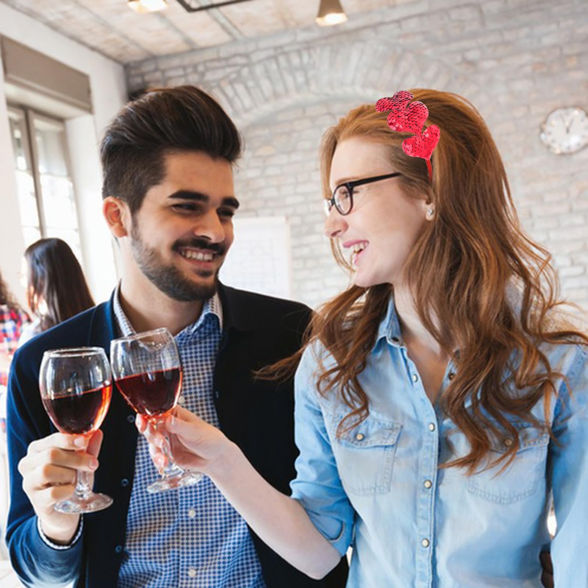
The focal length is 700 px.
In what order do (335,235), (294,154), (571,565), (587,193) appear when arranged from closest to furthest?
1. (571,565)
2. (335,235)
3. (587,193)
4. (294,154)

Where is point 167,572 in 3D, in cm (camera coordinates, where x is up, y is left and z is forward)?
(-56, 26, 142)

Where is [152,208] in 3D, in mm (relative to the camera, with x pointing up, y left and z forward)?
(193, 318, 1569)

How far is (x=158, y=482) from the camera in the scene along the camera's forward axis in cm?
112

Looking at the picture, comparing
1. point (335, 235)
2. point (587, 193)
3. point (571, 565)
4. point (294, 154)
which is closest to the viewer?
point (571, 565)

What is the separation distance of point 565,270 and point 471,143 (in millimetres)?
4513

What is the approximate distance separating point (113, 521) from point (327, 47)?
5.12 meters

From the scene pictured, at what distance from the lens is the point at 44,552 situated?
4.35 ft

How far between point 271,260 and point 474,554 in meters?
4.05

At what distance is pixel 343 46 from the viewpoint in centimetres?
578

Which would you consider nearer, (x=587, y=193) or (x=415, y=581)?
(x=415, y=581)

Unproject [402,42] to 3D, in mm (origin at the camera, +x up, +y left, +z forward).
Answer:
(2027, -879, 5629)

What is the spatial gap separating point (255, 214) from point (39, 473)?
565cm

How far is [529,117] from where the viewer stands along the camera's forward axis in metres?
5.37

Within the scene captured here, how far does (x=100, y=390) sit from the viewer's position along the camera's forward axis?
113 centimetres

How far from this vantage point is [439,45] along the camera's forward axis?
553cm

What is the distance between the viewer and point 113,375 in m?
1.18

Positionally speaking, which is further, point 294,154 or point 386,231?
point 294,154

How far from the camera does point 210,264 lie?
61.1 inches

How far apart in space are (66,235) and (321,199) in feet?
7.31

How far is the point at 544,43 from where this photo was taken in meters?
5.29

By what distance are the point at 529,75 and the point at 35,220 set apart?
12.9 feet
